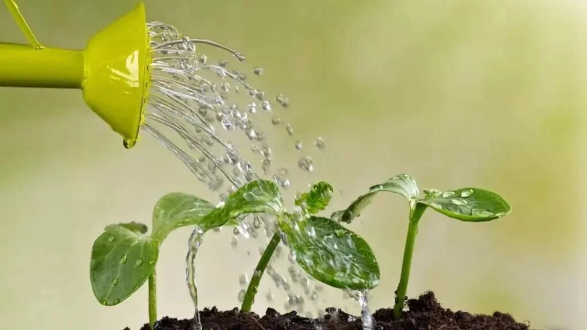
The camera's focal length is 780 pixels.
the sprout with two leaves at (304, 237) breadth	6.5 cm
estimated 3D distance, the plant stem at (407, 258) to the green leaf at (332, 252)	5.0 cm
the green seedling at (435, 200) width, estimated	7.0 cm
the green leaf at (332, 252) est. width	2.2 cm
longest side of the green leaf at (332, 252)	4.3 cm
